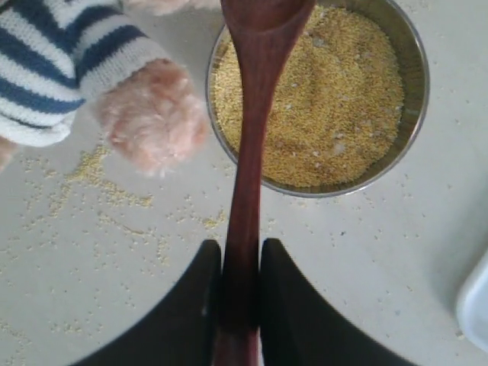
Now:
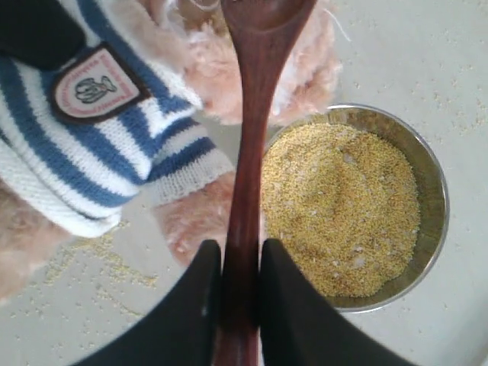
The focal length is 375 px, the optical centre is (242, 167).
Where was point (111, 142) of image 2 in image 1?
[17, 38]
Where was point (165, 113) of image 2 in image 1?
[71, 1]
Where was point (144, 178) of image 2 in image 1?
[70, 76]
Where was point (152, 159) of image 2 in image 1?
[71, 54]
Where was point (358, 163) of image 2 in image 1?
[330, 45]
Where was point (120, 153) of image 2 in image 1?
[31, 49]
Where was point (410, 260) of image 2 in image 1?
[395, 138]
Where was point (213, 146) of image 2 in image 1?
[140, 34]
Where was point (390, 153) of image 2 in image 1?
[363, 26]
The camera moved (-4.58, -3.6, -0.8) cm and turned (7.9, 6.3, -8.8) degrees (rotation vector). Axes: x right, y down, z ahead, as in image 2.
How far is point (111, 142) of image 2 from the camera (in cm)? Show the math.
Match in image 1: (17, 38)
Lens distortion: small
Without the rotation = (17, 38) rotated by (-7.9, -6.3, 8.8) degrees = (-11, 50)
Parallax in x = -11 - 111 = -122 px
Pixels from centre = -11 - 242 = -253 px
Depth = (focal length * move right - pixels from centre * move ahead) / parallax = (375 * (-4.58) - (-253) * (-0.8)) / (-122) = (-1717.5 - 202.4) / (-122) = -1919.9 / (-122) = 15.7 cm
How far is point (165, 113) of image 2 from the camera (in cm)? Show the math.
Match in image 1: (71, 1)
Lens distortion: small
Without the rotation = (71, 1) rotated by (-7.9, -6.3, 8.8) degrees = (54, 26)
Parallax in x = 54 - 165 = -111 px
Pixels from centre = 54 - 242 = -188 px
Depth = (focal length * move right - pixels from centre * move ahead) / parallax = (375 * (-4.58) - (-188) * (-0.8)) / (-111) = (-1717.5 - 150.4) / (-111) = -1867.9 / (-111) = 16.8 cm
